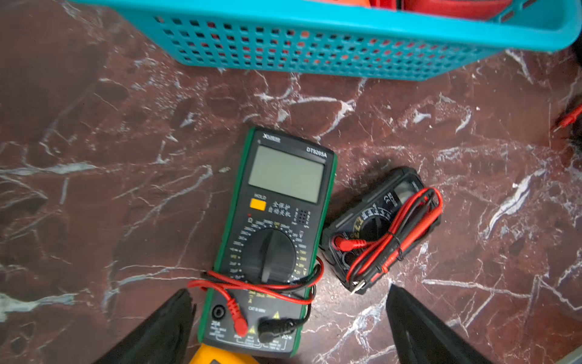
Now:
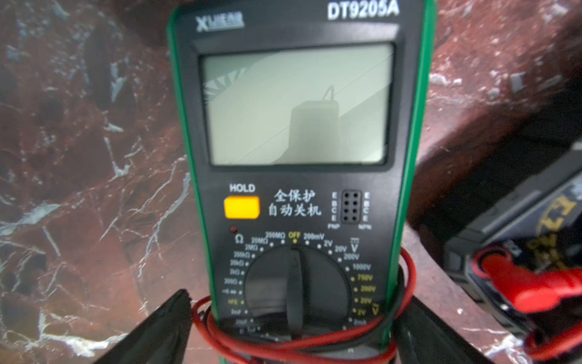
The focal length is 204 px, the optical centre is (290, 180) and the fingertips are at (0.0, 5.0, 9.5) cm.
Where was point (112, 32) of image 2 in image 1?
[198, 102]
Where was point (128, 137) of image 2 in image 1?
[178, 145]
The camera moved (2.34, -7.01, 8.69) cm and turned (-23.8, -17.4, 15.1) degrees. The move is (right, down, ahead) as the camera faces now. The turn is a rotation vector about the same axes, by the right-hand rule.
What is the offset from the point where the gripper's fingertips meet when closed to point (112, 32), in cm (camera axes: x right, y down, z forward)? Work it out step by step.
Same point in image 1: (198, 102)
Lens distortion: small
With the camera's turn undone = (198, 102) rotated by (23.8, 17.4, -15.1) degrees = (221, 23)
Disparity in x = 221 - 112 = 109 px
Pixels from centre = 221 - 290 = -69 px
Depth = (focal length * move right - pixels from centre * move ahead) / disparity = (204 * 2.34 - (-69) * 8.69) / 109 = (477.36 - (-599.61)) / 109 = 1076.97 / 109 = 9.9 cm
Right of the camera ~ -8.7 cm
Down from the camera ~ -6.8 cm
Offset = (right, down, depth) - fingertips = (-8.7, -6.8, 9.9) - (0.0, 5.0, 9.5) = (-8.7, -11.8, 0.4) cm
Between the fingers? no
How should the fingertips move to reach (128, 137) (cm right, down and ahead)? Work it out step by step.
Same point in image 1: (178, 145)
Lens distortion: small
With the camera's turn undone = (178, 145) rotated by (23.8, 17.4, -15.1) degrees = (223, 82)
Disparity in x = 223 - 128 = 95 px
Pixels from centre = 223 - 290 = -67 px
Depth = (focal length * move right - pixels from centre * move ahead) / disparity = (204 * 2.34 - (-67) * 8.69) / 95 = (477.36 - (-582.23)) / 95 = 1059.59 / 95 = 11.2 cm
Right of the camera ~ -8.9 cm
Down from the camera ~ -2.2 cm
Offset = (right, down, depth) - fingertips = (-8.9, -2.2, 11.2) - (0.0, 5.0, 9.5) = (-8.9, -7.2, 1.7) cm
Between the fingers? no
